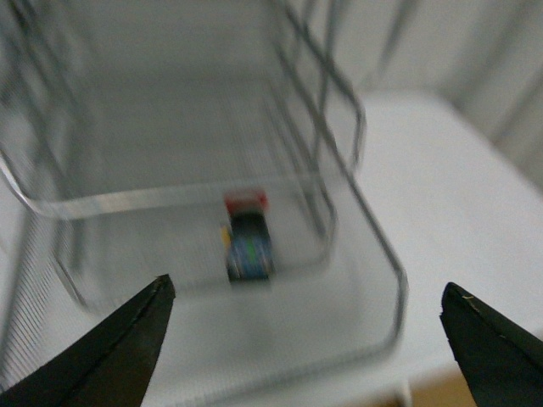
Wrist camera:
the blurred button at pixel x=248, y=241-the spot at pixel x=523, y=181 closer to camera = the blurred button at pixel x=248, y=241
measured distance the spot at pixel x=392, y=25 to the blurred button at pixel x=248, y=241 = 18.1 in
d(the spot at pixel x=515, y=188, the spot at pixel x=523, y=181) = 1.4 in
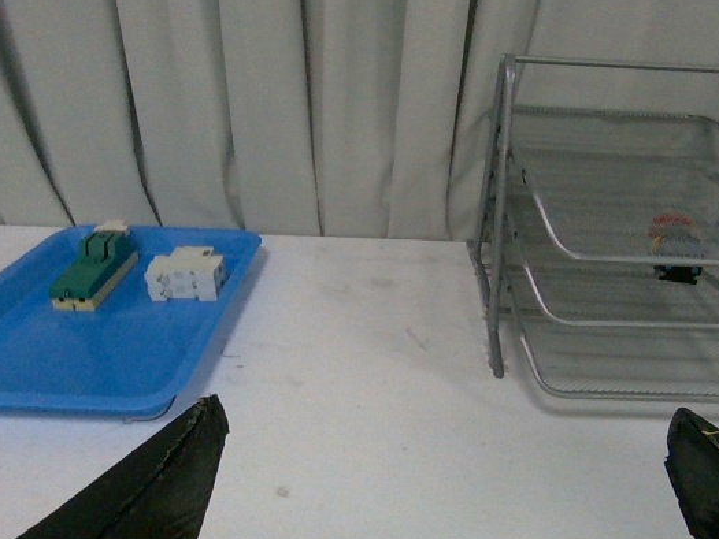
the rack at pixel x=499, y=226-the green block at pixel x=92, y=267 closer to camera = the rack
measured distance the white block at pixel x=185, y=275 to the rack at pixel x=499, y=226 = 13.3 in
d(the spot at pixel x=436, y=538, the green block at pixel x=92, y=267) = 18.7 in
